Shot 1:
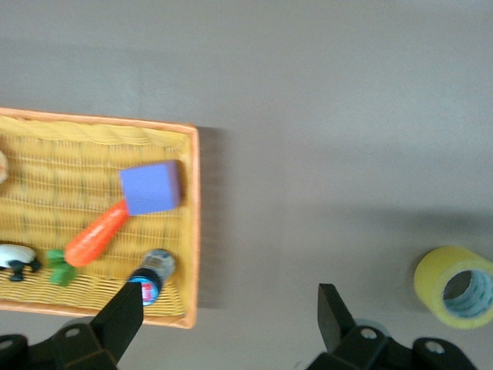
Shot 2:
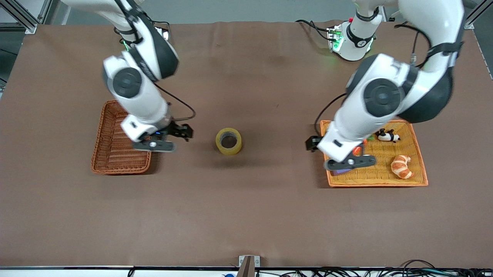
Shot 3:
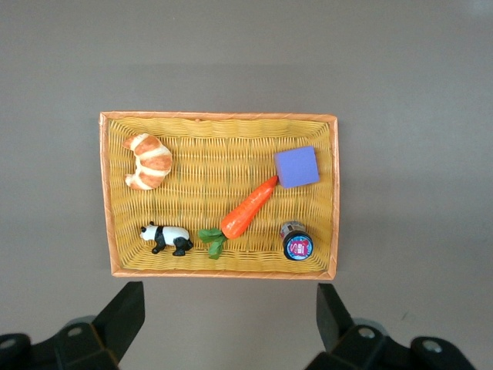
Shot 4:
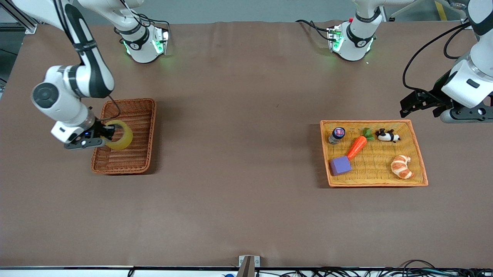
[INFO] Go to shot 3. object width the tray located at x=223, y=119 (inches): 11
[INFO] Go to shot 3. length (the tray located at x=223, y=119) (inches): 16
